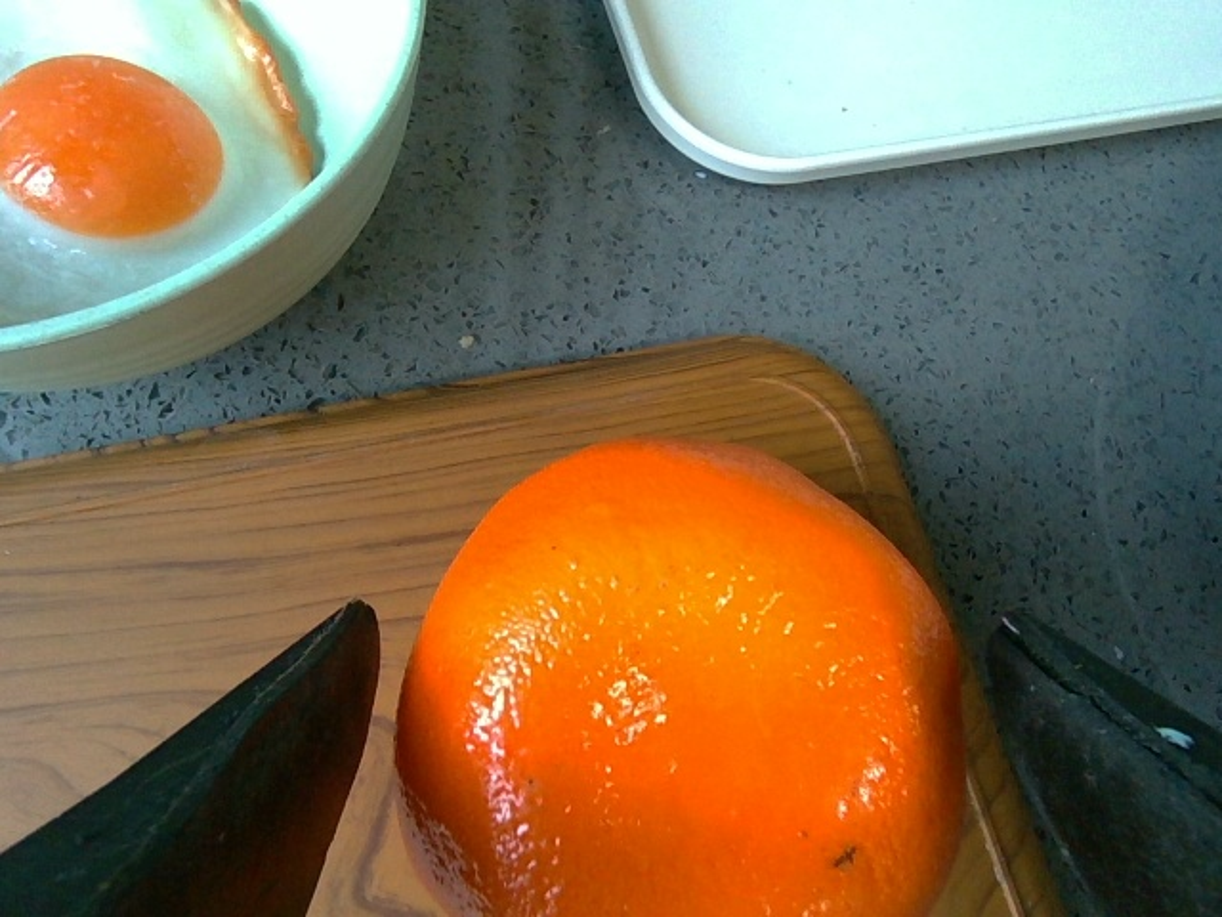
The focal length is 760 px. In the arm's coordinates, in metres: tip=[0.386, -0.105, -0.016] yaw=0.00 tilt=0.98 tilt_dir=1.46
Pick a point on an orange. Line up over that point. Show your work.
Orange: pixel (680, 696)
Where the gripper would land: (676, 629)
Offset right in the picture ≈ -0.005 m
Offset up in the picture ≈ -0.012 m
Picture right, in the arm's axes = (cos(yaw), sin(yaw)) = (cos(0.00), sin(0.00)) = (1.000, 0.000)
Picture up, in the arm's axes = (-sin(yaw), cos(yaw)) = (0.000, 1.000)
Move = offset right × picture right + offset up × picture up = -0.005 × (1.000, 0.000) + (-0.012) × (0.000, 1.000) = (-0.005, -0.012) m
Goal = tip + move = (0.386, -0.105) + (-0.005, -0.012) = (0.381, -0.117) m
Distance to move = √((-0.005)² + (-0.012)²) = 0.013 m
Lined up to begin with (within 0.02 m)? 0.013 < 0.02, so yes
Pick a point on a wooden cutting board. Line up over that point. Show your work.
Wooden cutting board: pixel (167, 562)
Where the gripper would land: (676, 629)
Offset right in the picture ≈ -0.080 m
Offset up in the picture ≈ 0.016 m
Picture right, in the arm's axes = (cos(yaw), sin(yaw)) = (cos(0.00), sin(0.00)) = (1.000, 0.000)
Picture up, in the arm's axes = (-sin(yaw), cos(yaw)) = (0.000, 1.000)
Move = offset right × picture right + offset up × picture up = -0.080 × (1.000, 0.000) + 0.016 × (0.000, 1.000) = (-0.080, 0.016) m
Goal = tip + move = (0.386, -0.105) + (-0.080, 0.016) = (0.306, -0.089) m
Distance to move = √((-0.080)² + 0.016²) = 0.082 m
Lined up to begin with (within 0.02 m)? 0.082 ≥ 0.02, so no
